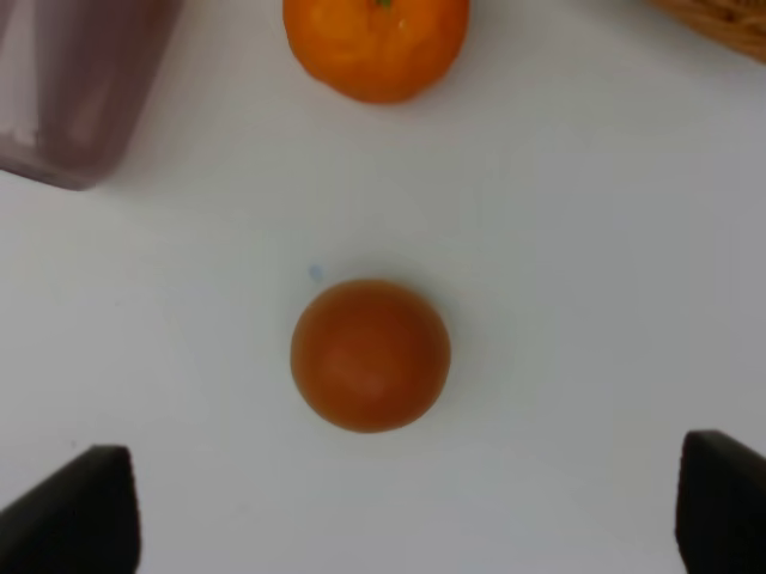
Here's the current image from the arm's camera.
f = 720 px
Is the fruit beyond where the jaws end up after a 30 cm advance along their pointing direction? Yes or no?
No
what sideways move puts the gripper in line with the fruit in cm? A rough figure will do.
1 to the left
